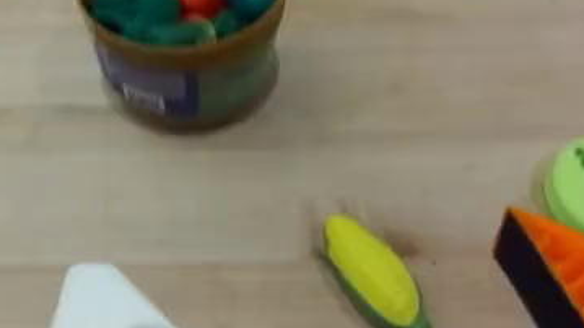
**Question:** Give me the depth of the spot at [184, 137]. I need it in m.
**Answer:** Estimated at 0.441 m.

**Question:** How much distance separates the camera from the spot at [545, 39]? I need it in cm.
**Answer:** Roughly 52.6 cm from the viewpoint.

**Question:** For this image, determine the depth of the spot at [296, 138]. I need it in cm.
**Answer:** The camera is 44.8 cm from the spot at [296, 138].

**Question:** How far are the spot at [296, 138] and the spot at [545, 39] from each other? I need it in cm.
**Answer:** Best guess: 23.5 cm.

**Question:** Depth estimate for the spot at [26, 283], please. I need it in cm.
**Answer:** Roughly 36.5 cm from the viewpoint.

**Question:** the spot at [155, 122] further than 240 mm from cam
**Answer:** Yes

